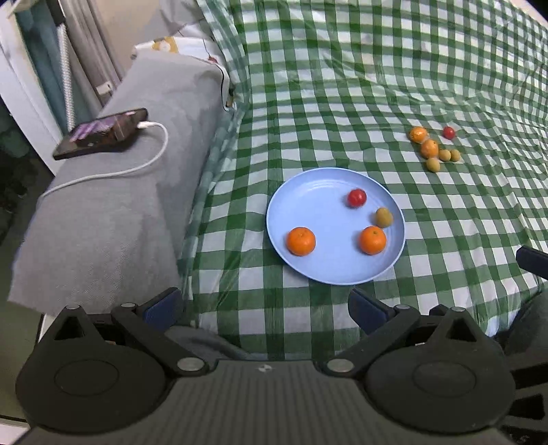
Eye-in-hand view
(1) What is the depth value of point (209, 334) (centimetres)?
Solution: 28.5 centimetres
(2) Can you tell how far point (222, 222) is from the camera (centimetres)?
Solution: 36.2 centimetres
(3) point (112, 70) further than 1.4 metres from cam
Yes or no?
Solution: no
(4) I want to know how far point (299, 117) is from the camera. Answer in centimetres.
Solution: 51.1 centimetres
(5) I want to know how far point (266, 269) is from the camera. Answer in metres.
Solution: 0.329 metres
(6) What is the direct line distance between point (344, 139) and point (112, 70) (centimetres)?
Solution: 83.8 centimetres
